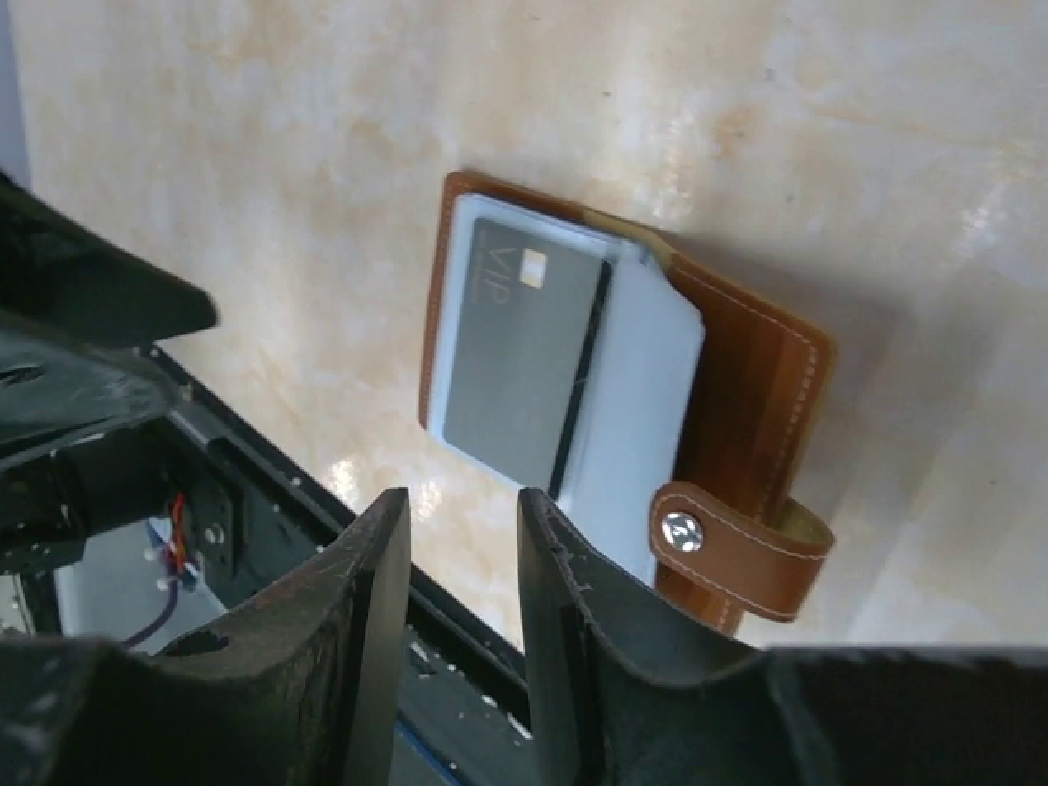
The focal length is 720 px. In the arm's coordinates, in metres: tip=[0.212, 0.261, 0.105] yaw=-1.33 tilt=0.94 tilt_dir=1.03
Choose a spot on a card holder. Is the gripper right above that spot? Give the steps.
Card holder: at (736, 540)
Spot straight below the gripper: (644, 426)
Offset right in the image ≈ 0.042 m
Offset up in the image ≈ -0.009 m
Image right, in the arm's axes = (cos(yaw), sin(yaw)) = (cos(-1.33), sin(-1.33)) = (0.238, -0.971)
Image up, in the arm's axes = (-sin(yaw), cos(yaw)) = (0.971, 0.238)
Move = offset right × image right + offset up × image up = 0.042 × (0.238, -0.971) + (-0.009) × (0.971, 0.238) = (0.001, -0.043) m
Target = tip + move = (0.212, 0.261) + (0.001, -0.043) = (0.213, 0.218) m
Length of the move = √(0.001² + (-0.043)²) = 0.043 m
Lined up (within 0.02 m)? 0.043 ≥ 0.02, so no
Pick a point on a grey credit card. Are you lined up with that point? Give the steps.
Grey credit card: at (537, 284)
Spot straight below the gripper: (644, 426)
Offset right in the image ≈ -0.045 m
Offset up in the image ≈ 0.035 m
Image right, in the arm's axes = (cos(yaw), sin(yaw)) = (cos(-1.33), sin(-1.33)) = (0.238, -0.971)
Image up, in the arm's axes = (-sin(yaw), cos(yaw)) = (0.971, 0.238)
Move = offset right × image right + offset up × image up = -0.045 × (0.238, -0.971) + 0.035 × (0.971, 0.238) = (0.023, 0.052) m
Target = tip + move = (0.212, 0.261) + (0.023, 0.052) = (0.235, 0.313) m
Length of the move = √(0.023² + 0.052²) = 0.057 m
Lined up (within 0.02 m)? 0.057 ≥ 0.02, so no
